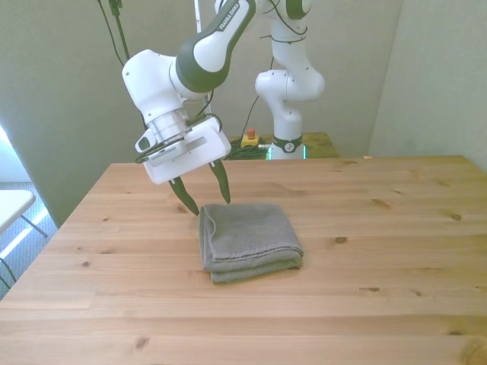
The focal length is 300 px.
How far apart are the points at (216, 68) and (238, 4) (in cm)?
16.4
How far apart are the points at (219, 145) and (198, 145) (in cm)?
4.5
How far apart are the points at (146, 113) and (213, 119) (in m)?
0.133
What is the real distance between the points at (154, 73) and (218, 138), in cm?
17.4
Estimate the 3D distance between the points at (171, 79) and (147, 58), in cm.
5.8
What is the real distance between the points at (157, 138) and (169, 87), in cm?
10.3
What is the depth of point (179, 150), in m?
0.633
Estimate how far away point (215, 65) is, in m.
0.546
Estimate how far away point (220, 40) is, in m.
0.563
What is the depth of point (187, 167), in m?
0.640
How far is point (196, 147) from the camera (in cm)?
61.6
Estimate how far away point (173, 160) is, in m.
0.643
